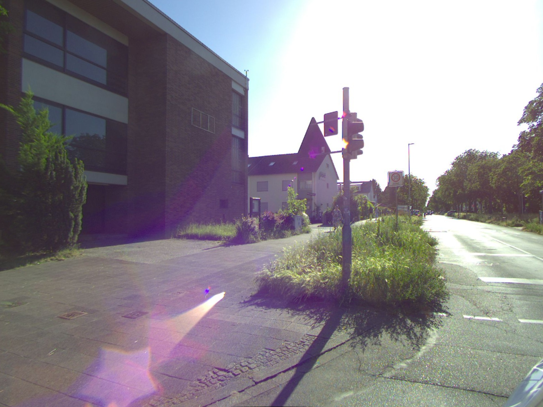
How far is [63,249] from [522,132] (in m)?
27.0

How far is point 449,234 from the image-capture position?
19388 millimetres

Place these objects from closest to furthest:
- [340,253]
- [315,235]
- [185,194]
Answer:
[340,253]
[315,235]
[185,194]

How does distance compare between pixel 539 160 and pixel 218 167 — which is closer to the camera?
pixel 218 167

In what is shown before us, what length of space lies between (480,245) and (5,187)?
1666cm

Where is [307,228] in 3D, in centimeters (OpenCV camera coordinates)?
(217, 144, 2050)

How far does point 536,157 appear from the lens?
80.1 ft

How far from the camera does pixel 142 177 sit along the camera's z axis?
53.5 feet

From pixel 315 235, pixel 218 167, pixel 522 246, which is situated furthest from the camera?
pixel 218 167

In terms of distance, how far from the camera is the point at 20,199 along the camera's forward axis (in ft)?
31.7

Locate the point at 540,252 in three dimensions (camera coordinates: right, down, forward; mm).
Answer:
(8925, 1568, 11158)

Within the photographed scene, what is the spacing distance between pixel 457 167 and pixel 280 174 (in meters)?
44.7

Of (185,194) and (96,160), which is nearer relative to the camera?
(96,160)

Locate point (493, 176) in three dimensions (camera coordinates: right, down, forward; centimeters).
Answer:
(2536, -297, 3832)

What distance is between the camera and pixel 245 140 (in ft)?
75.1

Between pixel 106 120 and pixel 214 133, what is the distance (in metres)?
5.89

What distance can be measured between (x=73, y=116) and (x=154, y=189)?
4394 millimetres

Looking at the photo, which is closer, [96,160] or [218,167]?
[96,160]

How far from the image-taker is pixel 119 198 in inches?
641

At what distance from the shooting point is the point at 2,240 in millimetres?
10424

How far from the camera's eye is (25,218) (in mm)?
9375

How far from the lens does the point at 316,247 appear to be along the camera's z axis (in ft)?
28.5

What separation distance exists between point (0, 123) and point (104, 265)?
6892 mm
